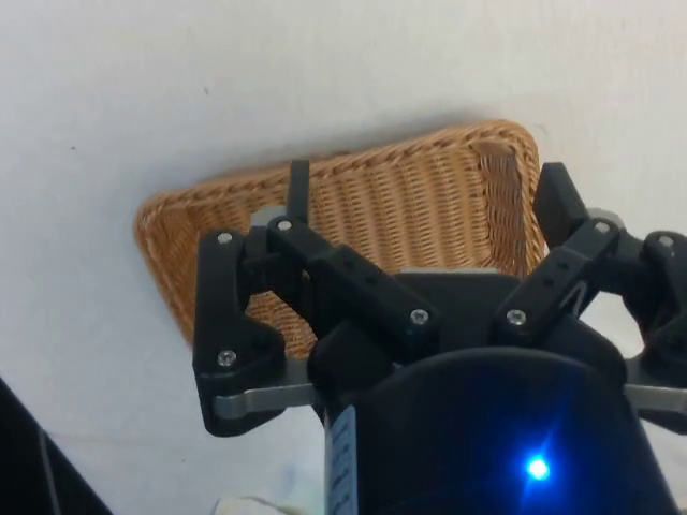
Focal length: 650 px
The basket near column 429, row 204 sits 53 centimeters from the camera.
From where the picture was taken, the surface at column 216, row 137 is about 50 centimeters away.
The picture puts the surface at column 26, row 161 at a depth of 50 centimeters.
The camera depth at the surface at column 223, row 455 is 76 centimeters.
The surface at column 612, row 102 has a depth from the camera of 50 centimeters.
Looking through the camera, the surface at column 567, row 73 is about 49 centimeters away.
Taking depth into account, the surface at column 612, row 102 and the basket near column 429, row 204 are 16 centimeters apart.
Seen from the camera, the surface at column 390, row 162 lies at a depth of 45 centimeters.
